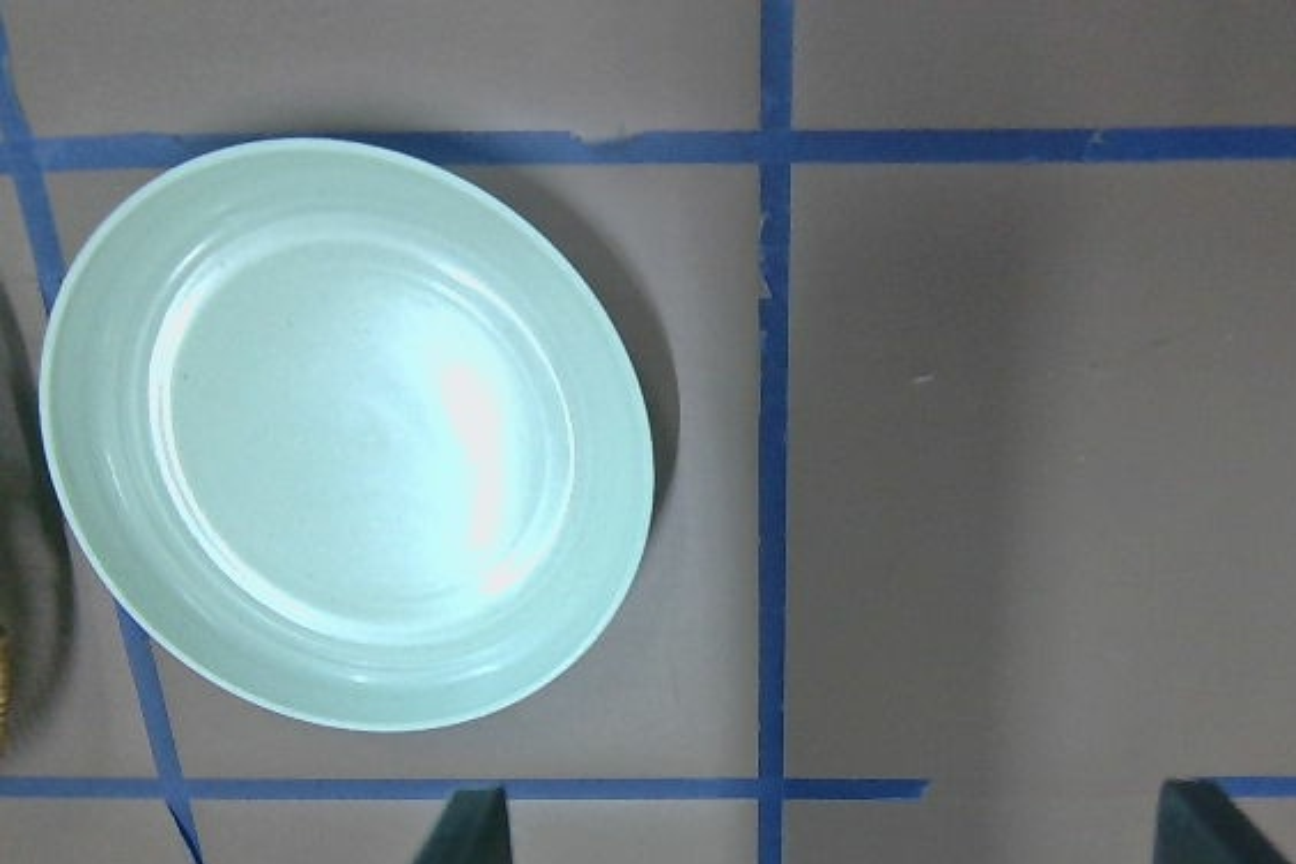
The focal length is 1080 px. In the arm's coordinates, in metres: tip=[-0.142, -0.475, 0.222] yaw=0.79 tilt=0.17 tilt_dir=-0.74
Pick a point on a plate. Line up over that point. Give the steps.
Plate: pixel (345, 419)
Spot straight below the gripper: (794, 424)
Offset right in the picture ≈ -0.151 m
Offset up in the picture ≈ 0.007 m
Picture right, in the arm's axes = (cos(yaw), sin(yaw)) = (cos(0.79), sin(0.79)) = (0.704, 0.710)
Picture up, in the arm's axes = (-sin(yaw), cos(yaw)) = (-0.710, 0.704)
Move = offset right × picture right + offset up × picture up = -0.151 × (0.704, 0.710) + 0.007 × (-0.710, 0.704) = (-0.111, -0.102) m
Goal = tip + move = (-0.142, -0.475) + (-0.111, -0.102) = (-0.253, -0.577) m
Length of the move = √((-0.111)² + (-0.102)²) = 0.151 m
Already lined up (within 0.02 m)? 0.151 ≥ 0.02, so no
